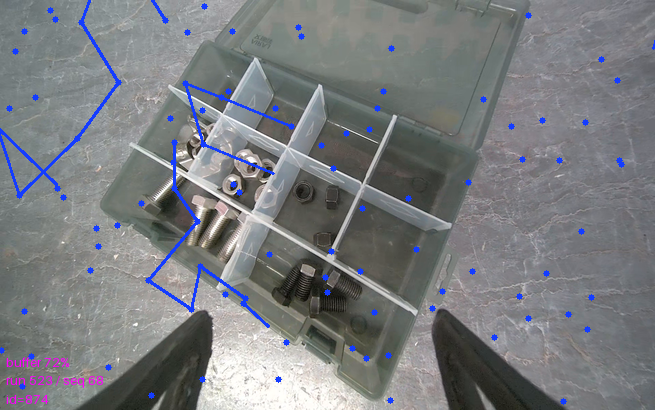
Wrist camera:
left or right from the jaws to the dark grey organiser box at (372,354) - Right
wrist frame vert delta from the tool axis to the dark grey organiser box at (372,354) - Down 5.0 inches
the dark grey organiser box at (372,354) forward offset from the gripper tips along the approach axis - 2.5 inches
